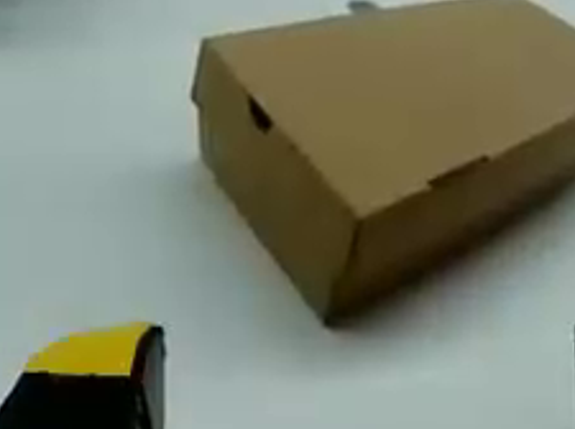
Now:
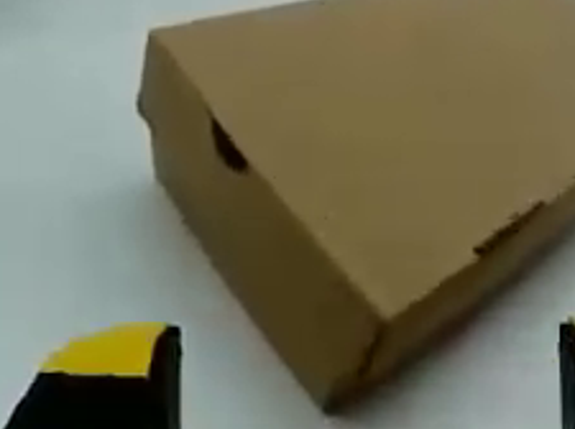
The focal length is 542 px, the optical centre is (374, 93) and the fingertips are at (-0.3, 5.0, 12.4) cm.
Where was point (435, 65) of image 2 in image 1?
[417, 64]
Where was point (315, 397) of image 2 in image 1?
[318, 311]
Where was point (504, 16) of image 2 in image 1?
[484, 30]
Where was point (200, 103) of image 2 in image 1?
[239, 86]
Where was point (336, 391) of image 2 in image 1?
[335, 302]
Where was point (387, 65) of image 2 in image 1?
[379, 63]
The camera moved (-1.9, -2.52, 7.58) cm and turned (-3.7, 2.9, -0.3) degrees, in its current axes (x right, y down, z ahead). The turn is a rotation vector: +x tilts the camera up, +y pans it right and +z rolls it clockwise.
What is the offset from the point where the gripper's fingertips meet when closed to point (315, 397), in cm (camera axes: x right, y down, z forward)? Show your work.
Match in image 1: (318, 311)
Lens distortion: too large to triangulate
Depth ≈ 18.9 cm
Right of the camera ≈ -2.3 cm
Down from the camera ≈ 12.0 cm
Offset = (right, down, depth) − fingertips = (-2.3, 12.0, 18.9) − (-0.3, 5.0, 12.4) = (-2.0, 7.0, 6.5) cm
Would the fingertips close on that exact spot? no
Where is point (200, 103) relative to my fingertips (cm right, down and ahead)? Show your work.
Match in image 1: (239, 86)
Lens distortion: small
Corrected for the turn = (239, 86) rotated by (3.7, -2.9, 0.3) degrees = (209, 50)
Shift in y = 50 − 103 = -53 px
Pixels from centre = 50 − 93 = -43 px
Depth = (focal length × move down − pixels from centre × move ahead) ÷ shift = (542 × (-2.52) − (-43) × 7.58) ÷ (-53) = (-1365.84 − (-325.94)) ÷ (-53) = -1039.9 ÷ (-53) = 19.6 cm
Right of the camera ≈ -6.5 cm
Down from the camera ≈ 0.4 cm
Offset = (right, down, depth) − fingertips = (-6.5, 0.4, 19.6) − (-0.3, 5.0, 12.4) = (-6.2, -4.6, 7.2) cm
Would the fingertips close on that exact spot? no
